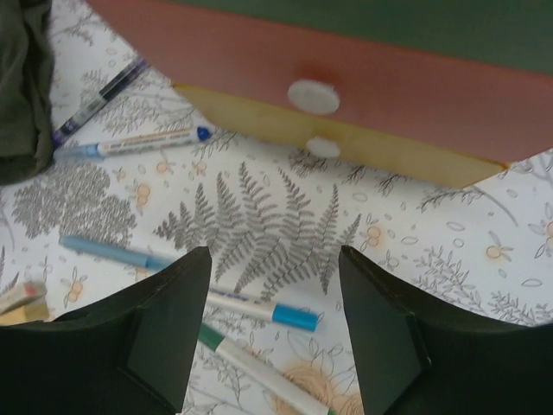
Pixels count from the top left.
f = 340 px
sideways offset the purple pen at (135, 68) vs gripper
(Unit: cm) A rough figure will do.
left by 12 cm

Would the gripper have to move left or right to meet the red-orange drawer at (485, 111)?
right

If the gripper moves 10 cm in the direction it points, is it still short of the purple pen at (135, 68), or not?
yes

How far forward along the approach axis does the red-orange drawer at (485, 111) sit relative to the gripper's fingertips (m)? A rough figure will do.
0.02 m

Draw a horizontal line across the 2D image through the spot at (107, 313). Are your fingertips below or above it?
above

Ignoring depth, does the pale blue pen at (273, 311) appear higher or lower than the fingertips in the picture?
lower

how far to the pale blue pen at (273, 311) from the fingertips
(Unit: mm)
99 mm

